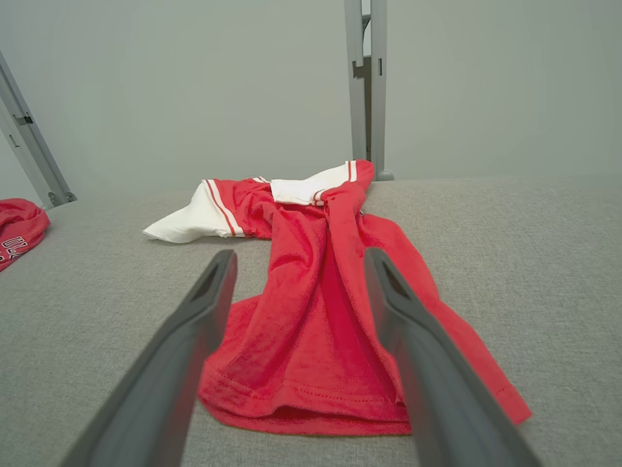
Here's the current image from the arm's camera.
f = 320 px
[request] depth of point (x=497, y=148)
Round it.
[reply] Approx. 30 inches.
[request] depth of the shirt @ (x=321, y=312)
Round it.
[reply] Approx. 9 inches.
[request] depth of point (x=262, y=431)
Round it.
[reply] Approx. 8 inches.
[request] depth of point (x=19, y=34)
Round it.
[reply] Approx. 31 inches.
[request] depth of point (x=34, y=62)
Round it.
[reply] Approx. 32 inches.
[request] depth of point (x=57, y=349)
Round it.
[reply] Approx. 10 inches.
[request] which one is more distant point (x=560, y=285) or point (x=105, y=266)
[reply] Point (x=105, y=266).
